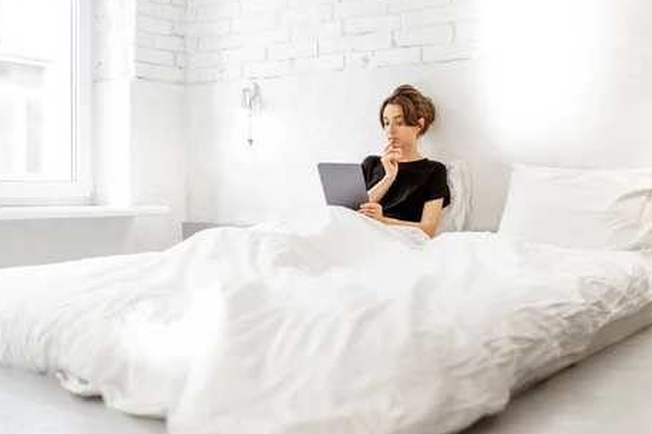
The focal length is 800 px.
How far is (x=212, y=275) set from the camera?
1.89 meters

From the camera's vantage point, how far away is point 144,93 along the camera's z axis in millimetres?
4327

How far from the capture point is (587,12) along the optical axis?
127 inches

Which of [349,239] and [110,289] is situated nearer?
[110,289]

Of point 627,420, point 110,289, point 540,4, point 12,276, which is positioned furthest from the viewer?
point 540,4

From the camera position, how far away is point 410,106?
3492 millimetres

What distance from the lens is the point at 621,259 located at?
8.17 ft

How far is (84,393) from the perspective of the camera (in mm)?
1570

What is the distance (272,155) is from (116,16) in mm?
1159

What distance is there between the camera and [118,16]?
433 cm

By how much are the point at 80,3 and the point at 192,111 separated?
829 mm

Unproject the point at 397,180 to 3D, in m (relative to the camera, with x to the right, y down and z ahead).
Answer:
(0.31, -0.16, 3.45)

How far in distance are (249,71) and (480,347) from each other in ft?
10.1

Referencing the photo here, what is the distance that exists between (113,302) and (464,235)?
135cm

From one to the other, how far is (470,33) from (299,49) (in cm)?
94

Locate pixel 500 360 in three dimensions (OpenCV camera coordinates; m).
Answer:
(0.31, 0.26, 1.45)

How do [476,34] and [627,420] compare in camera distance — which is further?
[476,34]

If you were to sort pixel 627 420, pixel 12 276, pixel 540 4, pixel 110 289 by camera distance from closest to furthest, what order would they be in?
1. pixel 627 420
2. pixel 110 289
3. pixel 12 276
4. pixel 540 4

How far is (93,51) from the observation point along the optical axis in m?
4.42

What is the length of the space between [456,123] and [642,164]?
32.4 inches

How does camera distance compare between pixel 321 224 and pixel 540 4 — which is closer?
pixel 321 224

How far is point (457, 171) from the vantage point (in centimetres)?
352

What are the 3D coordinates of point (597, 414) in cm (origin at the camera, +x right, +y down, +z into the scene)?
(50, 37, 149)
